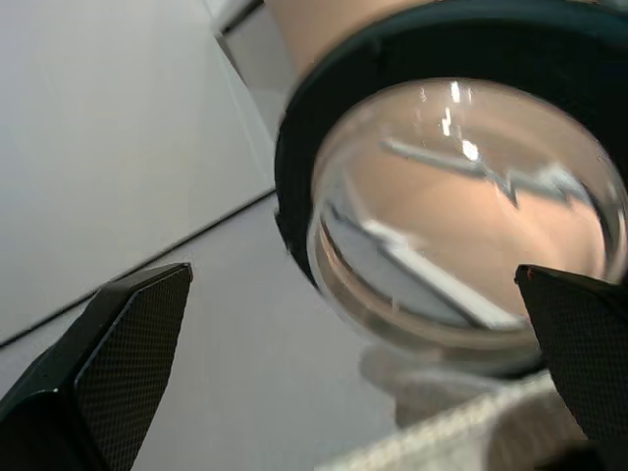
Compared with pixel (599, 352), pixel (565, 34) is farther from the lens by 6.0 inches.
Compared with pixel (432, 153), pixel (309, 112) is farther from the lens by 2.2 inches.
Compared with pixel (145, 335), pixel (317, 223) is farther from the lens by 10.7 inches.
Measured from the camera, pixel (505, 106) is 10.4 inches away.
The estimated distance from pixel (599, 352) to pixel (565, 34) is 9.2 inches.
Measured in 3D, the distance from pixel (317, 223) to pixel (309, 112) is 3.9 inches.
